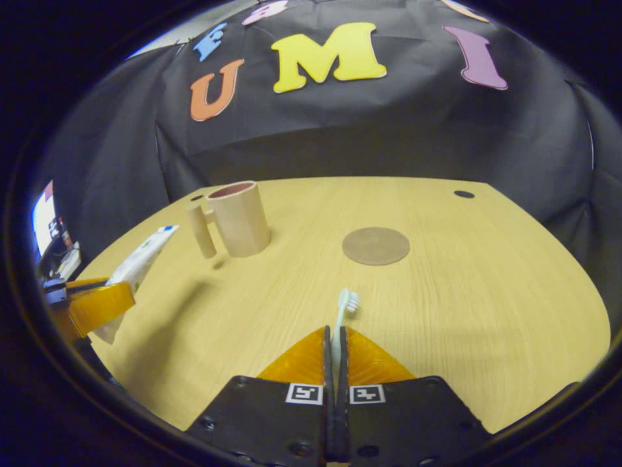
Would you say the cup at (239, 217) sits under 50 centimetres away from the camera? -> yes
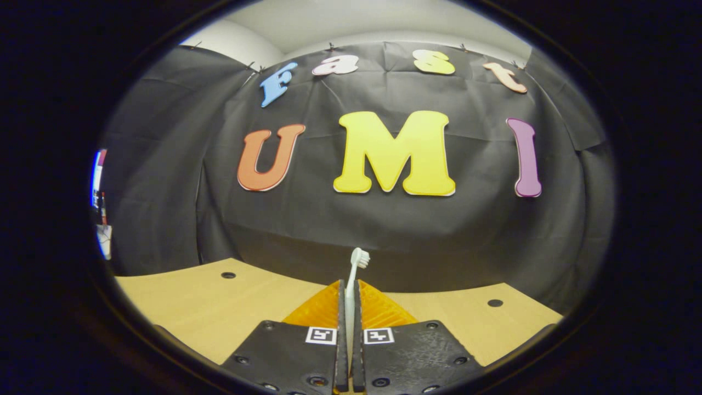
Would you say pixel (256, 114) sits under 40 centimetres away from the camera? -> no
